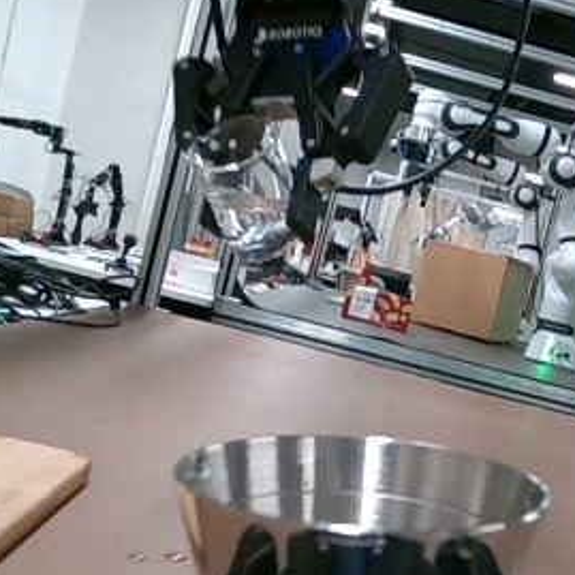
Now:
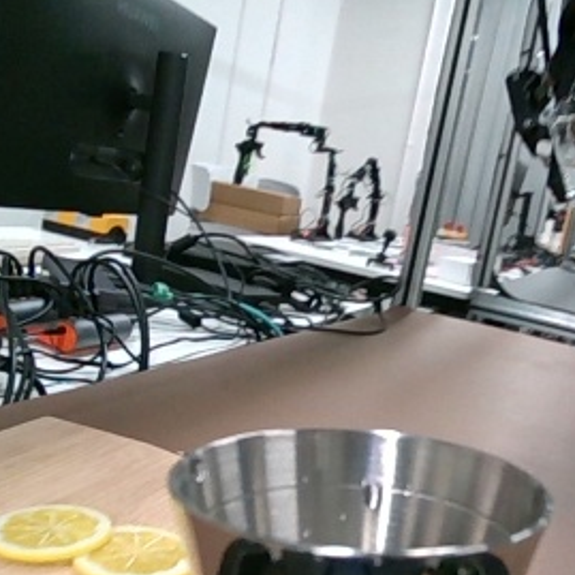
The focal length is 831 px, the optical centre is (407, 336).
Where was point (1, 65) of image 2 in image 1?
out of view
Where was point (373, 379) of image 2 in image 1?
[105, 363]
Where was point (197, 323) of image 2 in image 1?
out of view
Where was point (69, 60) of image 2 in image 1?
out of view
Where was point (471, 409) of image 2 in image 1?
[206, 391]
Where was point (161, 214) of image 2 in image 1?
out of view
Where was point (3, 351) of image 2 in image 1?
out of view
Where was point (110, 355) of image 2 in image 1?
out of view
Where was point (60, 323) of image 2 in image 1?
out of view
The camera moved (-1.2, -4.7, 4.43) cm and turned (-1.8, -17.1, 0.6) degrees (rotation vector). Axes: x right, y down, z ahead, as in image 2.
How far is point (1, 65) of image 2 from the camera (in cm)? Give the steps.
Same point in image 1: out of view, so can't triangulate
Estimated depth ≈ 87.1 cm
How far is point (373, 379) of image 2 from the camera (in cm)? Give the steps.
Same point in image 1: (105, 363)
Lens distortion: small
Without the rotation = (105, 363) rotated by (1.8, 17.1, -0.6) degrees = (366, 338)
Parallax in y = 338 - 379 = -41 px
Pixels from centre = 338 - 336 = 2 px
Depth = (focal length × move down - pixels from centre × move ahead) / parallax = (831 × (-4.7) - 2 × 4.43) / (-41) = (-3905.7 - 8.86) / (-41) = -3914.56 / (-41) = 95.5 cm
